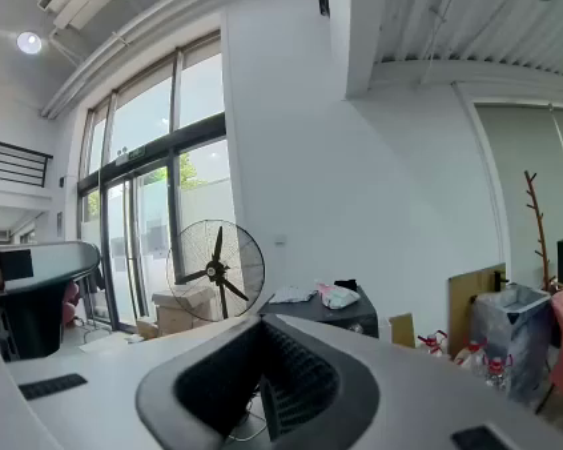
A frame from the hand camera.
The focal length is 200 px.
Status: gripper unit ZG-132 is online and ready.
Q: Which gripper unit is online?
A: The gripper unit online is ZG-132.
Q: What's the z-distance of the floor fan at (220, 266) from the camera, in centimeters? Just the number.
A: 184
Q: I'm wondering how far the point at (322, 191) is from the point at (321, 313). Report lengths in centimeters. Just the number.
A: 125
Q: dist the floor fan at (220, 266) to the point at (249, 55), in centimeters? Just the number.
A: 275
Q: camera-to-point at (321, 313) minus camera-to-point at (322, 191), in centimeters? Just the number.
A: -89
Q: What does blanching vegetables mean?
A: Briefly boiling, then cooling in ice water
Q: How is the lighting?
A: Bright daylight from tall windows
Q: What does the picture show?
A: It shows a bright, high-ceilinged room with tall windows, a large black fan and assorted items along a white wall.
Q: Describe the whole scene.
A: A wide-angle view looks over a pale surface into a room with white walls and tall, dark-framed windows and glass doors. A large black fan stands near cardboard boxes, with a dark cabinet holding some loose items beside it. On the right are plastic bottles, a bin with a clear liner and a wooden coat stand.
